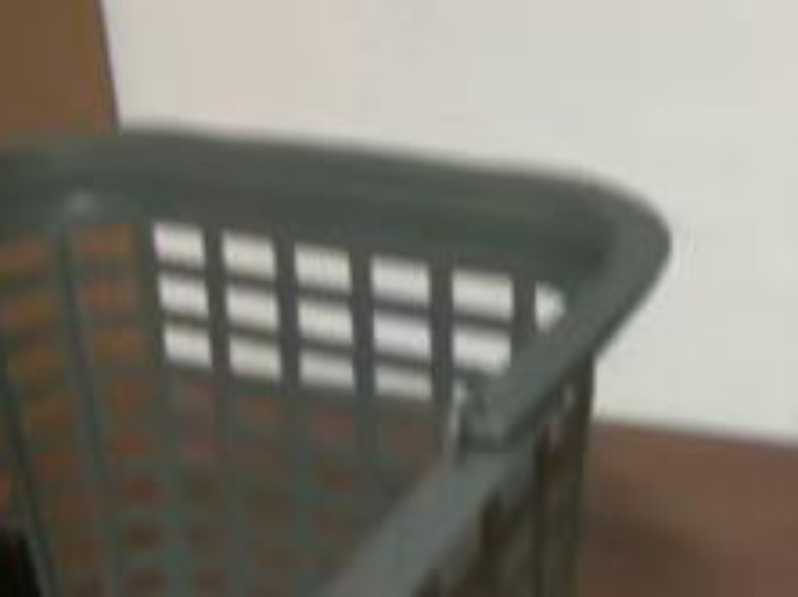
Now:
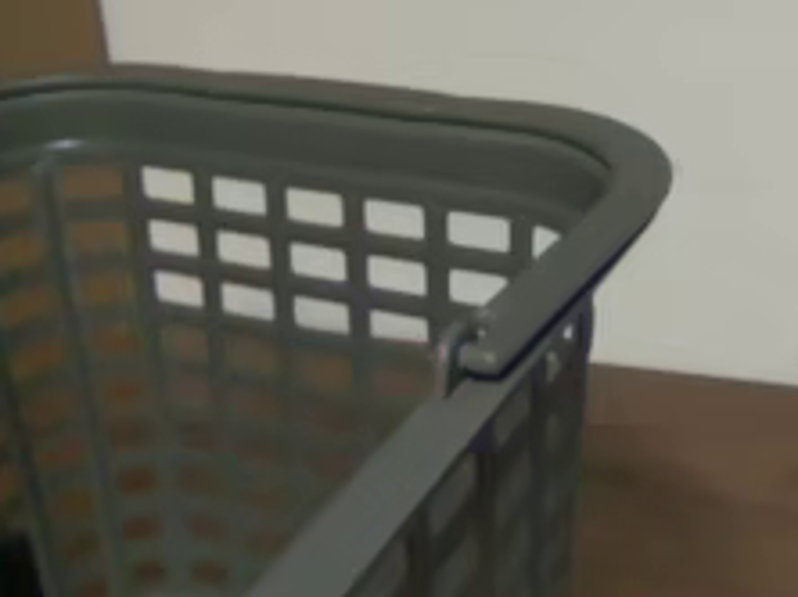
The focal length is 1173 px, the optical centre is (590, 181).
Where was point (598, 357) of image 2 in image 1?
[598, 419]
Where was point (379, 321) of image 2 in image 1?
[383, 379]
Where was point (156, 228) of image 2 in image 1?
[166, 286]
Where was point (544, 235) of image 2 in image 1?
[547, 295]
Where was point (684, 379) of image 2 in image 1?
[680, 431]
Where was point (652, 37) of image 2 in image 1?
[650, 95]
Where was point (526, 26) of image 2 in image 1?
[527, 83]
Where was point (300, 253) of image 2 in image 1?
[307, 311]
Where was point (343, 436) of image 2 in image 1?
[346, 491]
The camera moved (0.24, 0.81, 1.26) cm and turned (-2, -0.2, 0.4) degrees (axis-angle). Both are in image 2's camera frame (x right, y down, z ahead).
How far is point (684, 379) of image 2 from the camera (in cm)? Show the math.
Same point in image 1: (680, 431)
Lens distortion: small
Without the rotation = (680, 431) rotated by (2, 0.2, -0.4) degrees = (685, 388)
Parallax in y = 388 - 379 = 9 px, too small to triangulate
Depth ≈ 77.8 cm
